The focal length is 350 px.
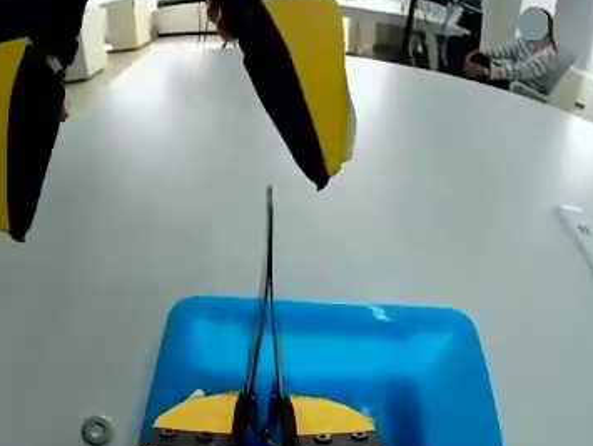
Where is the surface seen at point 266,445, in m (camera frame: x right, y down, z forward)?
(-0.011, 0.096, 0.130)

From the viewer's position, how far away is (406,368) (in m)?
0.150

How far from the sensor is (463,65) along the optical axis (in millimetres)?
1828

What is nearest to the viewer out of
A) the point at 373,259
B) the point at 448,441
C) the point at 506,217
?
the point at 448,441

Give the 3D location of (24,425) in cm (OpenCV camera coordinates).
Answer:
(-13.2, 9.9, 11.3)

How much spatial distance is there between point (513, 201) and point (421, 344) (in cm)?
24.2

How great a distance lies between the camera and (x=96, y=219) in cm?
23.0

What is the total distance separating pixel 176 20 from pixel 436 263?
4.543 m

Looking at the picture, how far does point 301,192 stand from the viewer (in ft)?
0.900

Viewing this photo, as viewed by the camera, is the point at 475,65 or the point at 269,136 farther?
the point at 475,65

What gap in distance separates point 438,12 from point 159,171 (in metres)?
2.081

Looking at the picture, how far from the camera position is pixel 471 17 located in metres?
1.793

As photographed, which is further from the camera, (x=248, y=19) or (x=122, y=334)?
(x=122, y=334)

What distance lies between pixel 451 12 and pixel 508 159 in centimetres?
186.3

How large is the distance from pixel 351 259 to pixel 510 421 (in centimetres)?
14.2

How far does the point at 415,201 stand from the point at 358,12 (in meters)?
2.017

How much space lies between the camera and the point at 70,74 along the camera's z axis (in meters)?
2.630

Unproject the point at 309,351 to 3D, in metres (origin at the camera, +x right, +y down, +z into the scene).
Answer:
(0.006, 0.054, 0.141)

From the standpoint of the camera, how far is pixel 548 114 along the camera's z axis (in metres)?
0.592

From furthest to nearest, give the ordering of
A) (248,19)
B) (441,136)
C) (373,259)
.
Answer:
(441,136), (373,259), (248,19)

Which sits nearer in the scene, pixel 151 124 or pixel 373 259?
pixel 373 259

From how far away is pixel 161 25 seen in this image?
146.00 inches

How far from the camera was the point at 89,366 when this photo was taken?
0.147m
